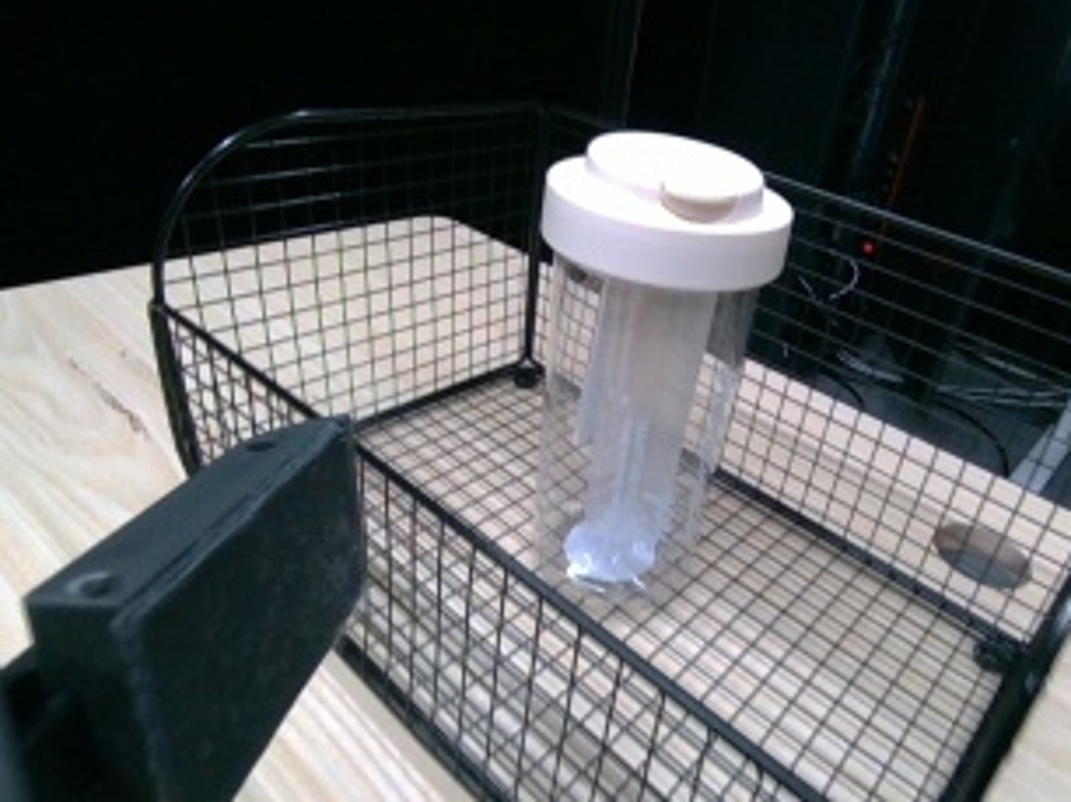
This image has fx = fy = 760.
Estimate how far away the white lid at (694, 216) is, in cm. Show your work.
Actual size ≈ 7.8 cm
Opposite edges: (549, 187), (789, 236)
Apparent size = sqrt((789 - 549)^2 + (236 - 187)^2) = 245 px
Distance = focal length * actual size / apparent size = 760 * 7.8 / 245 = 24.2 cm
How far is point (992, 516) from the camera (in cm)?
41.9
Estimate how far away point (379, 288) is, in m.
0.562
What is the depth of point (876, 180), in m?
1.770
